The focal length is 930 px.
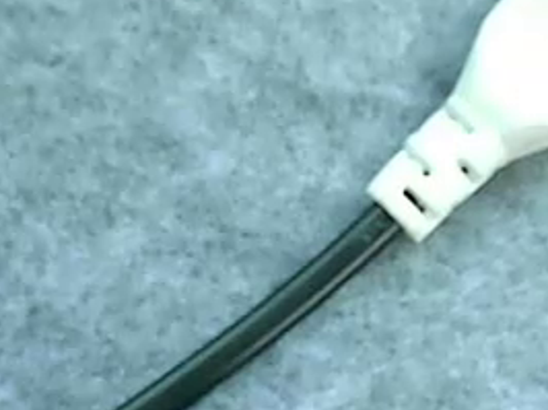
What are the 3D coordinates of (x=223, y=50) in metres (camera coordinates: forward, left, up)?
(0.123, 0.007, 0.020)

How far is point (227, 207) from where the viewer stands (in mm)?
121

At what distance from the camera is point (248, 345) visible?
117 millimetres

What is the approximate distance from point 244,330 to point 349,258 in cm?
1.6

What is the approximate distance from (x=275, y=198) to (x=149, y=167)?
0.017 meters

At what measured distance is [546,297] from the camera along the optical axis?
0.122 metres

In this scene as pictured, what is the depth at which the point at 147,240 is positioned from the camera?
4.73 inches

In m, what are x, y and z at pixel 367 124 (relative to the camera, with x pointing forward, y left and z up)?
(0.123, -0.012, 0.011)

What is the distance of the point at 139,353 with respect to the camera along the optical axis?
118 mm

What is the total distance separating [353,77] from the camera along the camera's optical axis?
4.88 inches

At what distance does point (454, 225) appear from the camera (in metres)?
0.123

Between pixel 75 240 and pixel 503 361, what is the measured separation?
58mm

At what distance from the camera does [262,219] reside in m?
0.121

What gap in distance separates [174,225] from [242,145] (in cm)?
1.4

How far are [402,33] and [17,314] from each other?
6.2 cm

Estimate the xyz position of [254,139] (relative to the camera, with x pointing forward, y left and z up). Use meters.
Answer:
(0.122, 0.003, 0.009)

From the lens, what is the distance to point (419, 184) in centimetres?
11.6

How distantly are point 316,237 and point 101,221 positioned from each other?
0.028 meters
